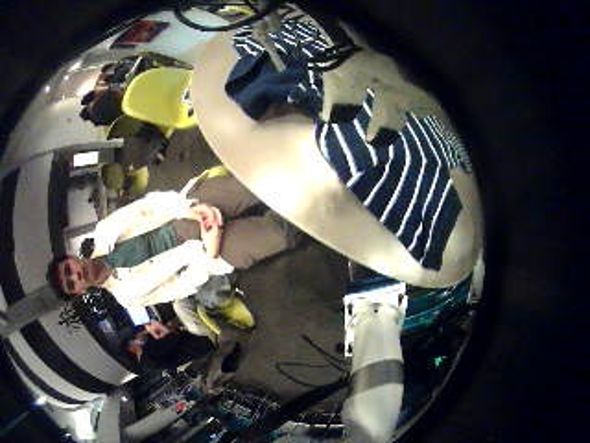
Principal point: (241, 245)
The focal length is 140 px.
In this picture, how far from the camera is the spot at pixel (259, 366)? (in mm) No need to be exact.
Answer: 1647 mm.
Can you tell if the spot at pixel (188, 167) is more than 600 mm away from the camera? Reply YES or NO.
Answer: YES.
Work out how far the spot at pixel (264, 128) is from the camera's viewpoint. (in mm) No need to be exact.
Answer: 166 mm.
